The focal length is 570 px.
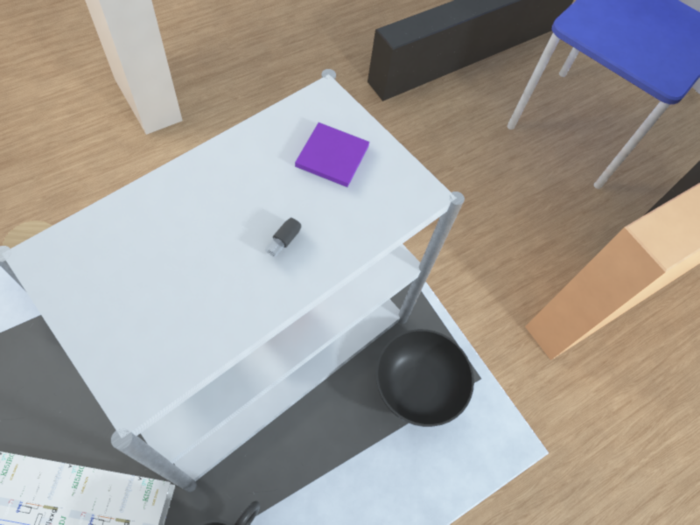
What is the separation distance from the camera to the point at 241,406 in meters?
0.645

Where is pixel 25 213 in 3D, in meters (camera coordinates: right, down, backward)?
(-1.023, -0.156, -1.810)

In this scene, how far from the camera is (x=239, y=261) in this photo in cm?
54.6

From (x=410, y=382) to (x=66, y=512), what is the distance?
48.3 centimetres

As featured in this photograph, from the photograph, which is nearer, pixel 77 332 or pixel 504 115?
pixel 77 332

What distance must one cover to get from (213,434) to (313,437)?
13.8cm

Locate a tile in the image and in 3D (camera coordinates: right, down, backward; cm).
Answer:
[332,154], at (-1.9, -11.4, -60.3)

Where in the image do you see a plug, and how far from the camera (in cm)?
(283, 236), 54.6 cm

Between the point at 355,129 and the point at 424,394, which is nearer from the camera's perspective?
the point at 355,129

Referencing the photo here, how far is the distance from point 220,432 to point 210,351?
0.328 meters

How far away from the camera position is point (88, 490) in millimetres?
726

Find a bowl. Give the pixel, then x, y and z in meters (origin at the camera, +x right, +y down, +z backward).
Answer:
(424, 378), at (0.112, 0.174, -0.861)

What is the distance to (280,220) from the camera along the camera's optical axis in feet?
1.872

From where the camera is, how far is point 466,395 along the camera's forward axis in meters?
0.817

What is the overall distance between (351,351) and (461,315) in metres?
0.984

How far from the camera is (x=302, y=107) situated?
639 mm

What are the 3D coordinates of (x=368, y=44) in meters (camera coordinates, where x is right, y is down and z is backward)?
(0.075, -0.868, -2.281)

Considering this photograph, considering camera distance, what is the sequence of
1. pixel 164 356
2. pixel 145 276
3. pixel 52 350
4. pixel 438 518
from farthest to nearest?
pixel 52 350, pixel 438 518, pixel 145 276, pixel 164 356

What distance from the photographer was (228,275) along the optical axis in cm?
53.9

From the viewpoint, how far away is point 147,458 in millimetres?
522
